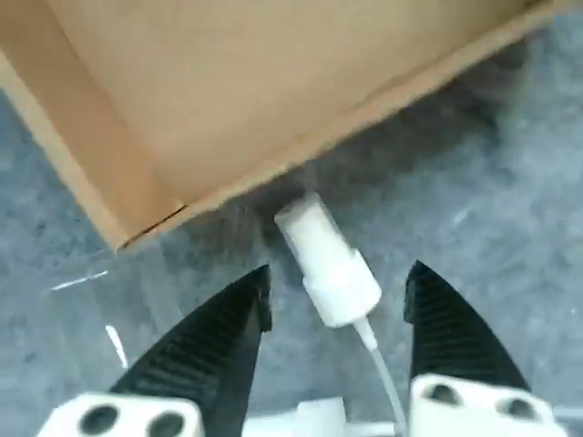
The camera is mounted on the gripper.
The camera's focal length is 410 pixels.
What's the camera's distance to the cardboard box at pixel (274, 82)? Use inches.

Around 5.4 inches.

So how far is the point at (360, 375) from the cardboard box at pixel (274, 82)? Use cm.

My estimate is 11.1 centimeters.

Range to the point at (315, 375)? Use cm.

Roughly 15.7 centimeters.

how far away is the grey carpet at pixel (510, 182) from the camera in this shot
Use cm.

Looks like 14.4 centimeters.

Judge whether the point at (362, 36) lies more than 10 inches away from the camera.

No.

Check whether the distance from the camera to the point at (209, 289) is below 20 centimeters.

Yes.

